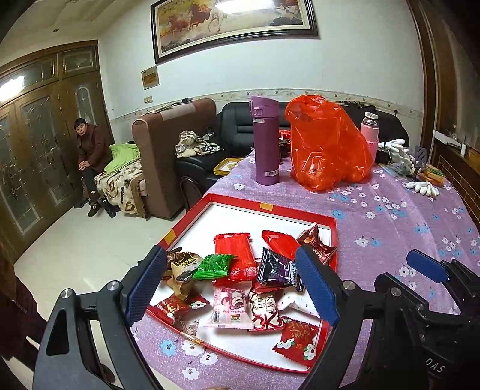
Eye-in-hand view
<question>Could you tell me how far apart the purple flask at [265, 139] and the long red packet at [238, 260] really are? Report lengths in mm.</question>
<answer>around 287mm</answer>
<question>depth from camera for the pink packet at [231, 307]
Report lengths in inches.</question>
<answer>around 7.0in</answer>
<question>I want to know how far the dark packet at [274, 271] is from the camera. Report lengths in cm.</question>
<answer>around 19.4cm</answer>
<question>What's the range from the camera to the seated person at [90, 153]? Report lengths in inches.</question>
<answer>around 68.7in</answer>
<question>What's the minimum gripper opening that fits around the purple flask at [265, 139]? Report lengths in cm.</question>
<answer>around 6.1cm</answer>
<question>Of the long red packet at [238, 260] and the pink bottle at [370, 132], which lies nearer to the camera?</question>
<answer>the long red packet</answer>
